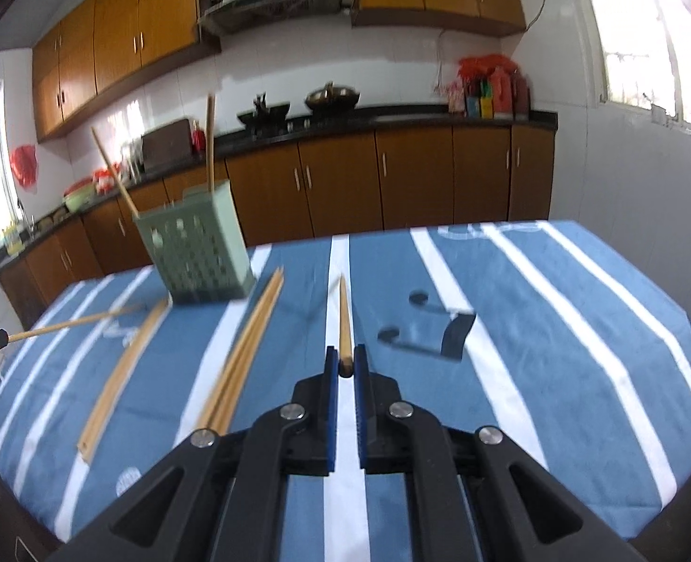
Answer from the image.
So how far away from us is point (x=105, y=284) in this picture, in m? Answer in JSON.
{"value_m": 0.472}
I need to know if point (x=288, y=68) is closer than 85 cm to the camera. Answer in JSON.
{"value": false}
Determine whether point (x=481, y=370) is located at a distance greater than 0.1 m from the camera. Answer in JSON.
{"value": true}
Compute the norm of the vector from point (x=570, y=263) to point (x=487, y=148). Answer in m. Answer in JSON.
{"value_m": 1.292}
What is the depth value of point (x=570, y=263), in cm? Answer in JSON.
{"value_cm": 34.2}
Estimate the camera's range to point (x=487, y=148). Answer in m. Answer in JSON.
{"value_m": 1.335}
